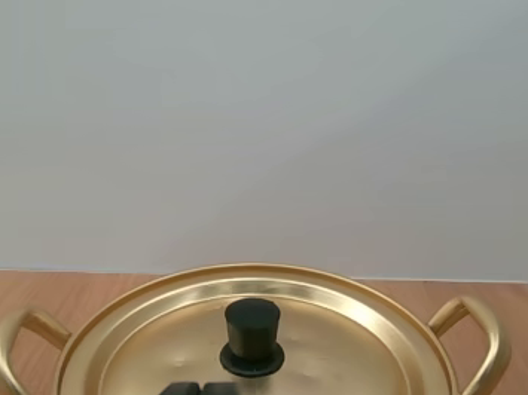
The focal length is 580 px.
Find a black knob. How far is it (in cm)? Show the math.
Pixel: (253, 334)
Opposite edges: (252, 299), (252, 377)
Apparent size = 377 − 299 = 78 px
Actual size ≈ 3.2 cm
Distance = focal length × actual size ÷ apparent size = 580 × 3.2 ÷ 78 = 23.8 cm
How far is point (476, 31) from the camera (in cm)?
35.7
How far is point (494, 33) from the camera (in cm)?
35.7
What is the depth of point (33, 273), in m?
0.44
